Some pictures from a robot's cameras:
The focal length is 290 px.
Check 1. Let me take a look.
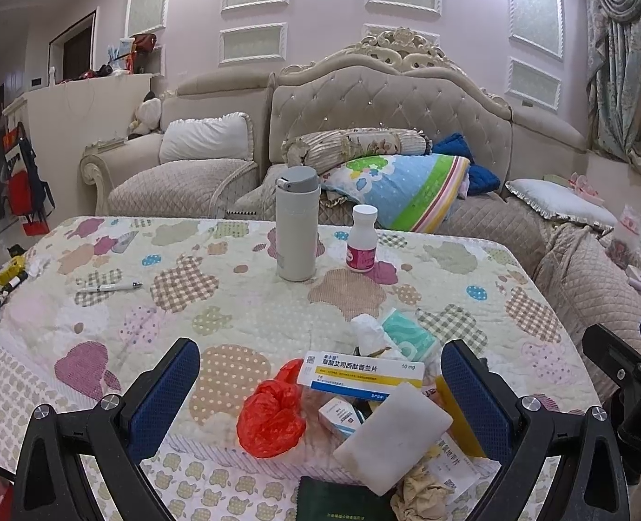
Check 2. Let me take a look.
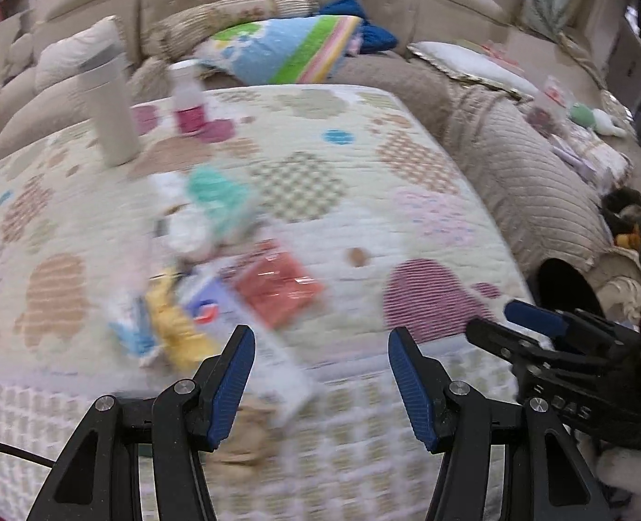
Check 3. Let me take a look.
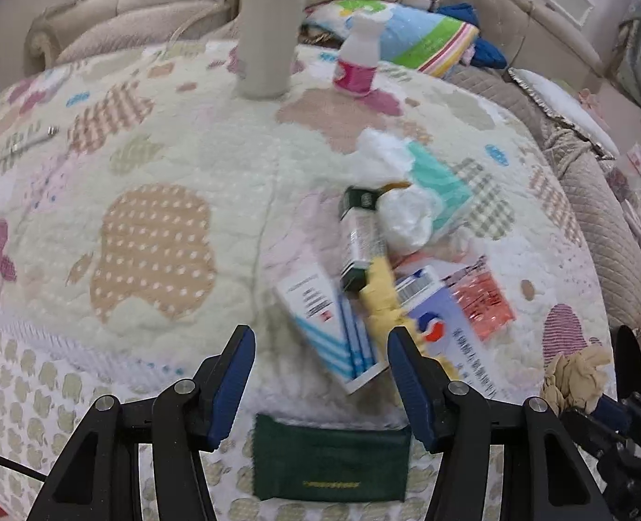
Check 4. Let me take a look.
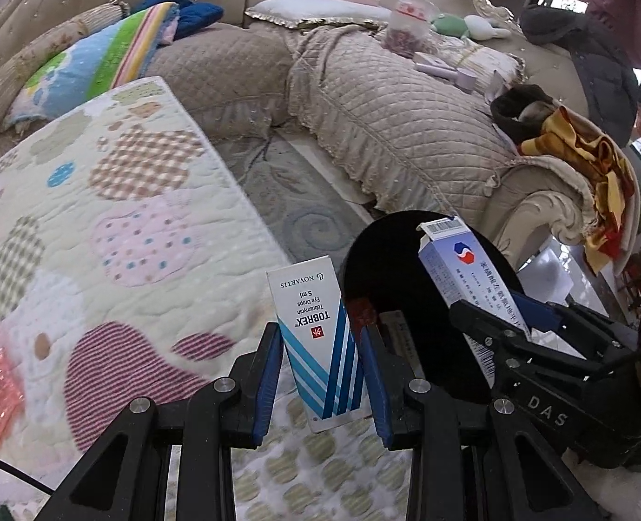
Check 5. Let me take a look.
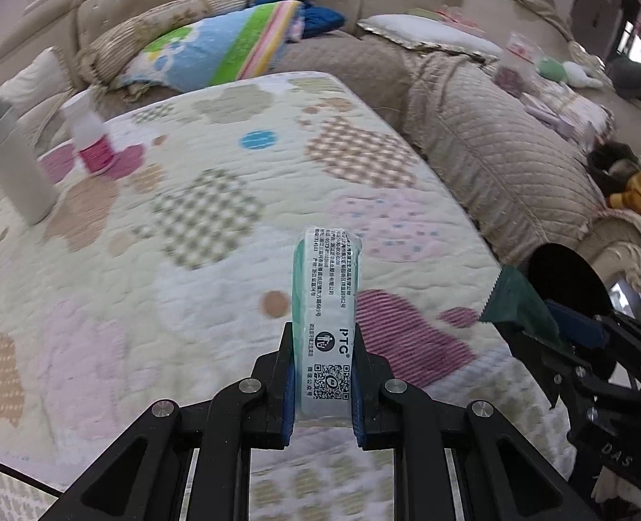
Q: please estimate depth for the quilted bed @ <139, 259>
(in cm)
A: 21.3cm
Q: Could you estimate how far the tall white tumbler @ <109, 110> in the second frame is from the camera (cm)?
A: 24.3cm
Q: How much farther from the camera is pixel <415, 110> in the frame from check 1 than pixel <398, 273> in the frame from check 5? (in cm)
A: 111.0cm
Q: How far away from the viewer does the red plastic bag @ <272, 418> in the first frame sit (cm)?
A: 21.4cm
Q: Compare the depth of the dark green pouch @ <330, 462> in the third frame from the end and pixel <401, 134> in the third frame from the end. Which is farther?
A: Pixel <401, 134> in the third frame from the end
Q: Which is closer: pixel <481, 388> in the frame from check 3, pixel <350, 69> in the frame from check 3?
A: Pixel <481, 388> in the frame from check 3
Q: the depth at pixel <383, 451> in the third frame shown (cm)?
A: 13.1cm
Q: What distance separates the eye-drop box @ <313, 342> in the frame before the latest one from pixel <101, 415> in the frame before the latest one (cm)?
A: 15.3cm
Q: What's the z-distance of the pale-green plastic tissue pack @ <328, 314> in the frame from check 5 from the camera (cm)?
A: 9.5cm
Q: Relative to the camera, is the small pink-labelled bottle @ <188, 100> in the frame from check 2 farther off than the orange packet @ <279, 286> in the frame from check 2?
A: Yes
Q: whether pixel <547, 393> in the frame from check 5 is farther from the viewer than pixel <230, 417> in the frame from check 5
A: Yes
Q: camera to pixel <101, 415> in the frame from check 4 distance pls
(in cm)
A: 12.2cm
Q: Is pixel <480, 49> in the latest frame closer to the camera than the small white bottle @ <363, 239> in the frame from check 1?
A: No
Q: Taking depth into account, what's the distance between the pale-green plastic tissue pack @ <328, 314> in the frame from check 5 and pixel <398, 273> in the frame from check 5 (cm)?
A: 14.1cm
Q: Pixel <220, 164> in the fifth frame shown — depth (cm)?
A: 27.9cm
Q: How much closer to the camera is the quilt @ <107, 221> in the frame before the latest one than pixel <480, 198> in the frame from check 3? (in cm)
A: 6.5cm
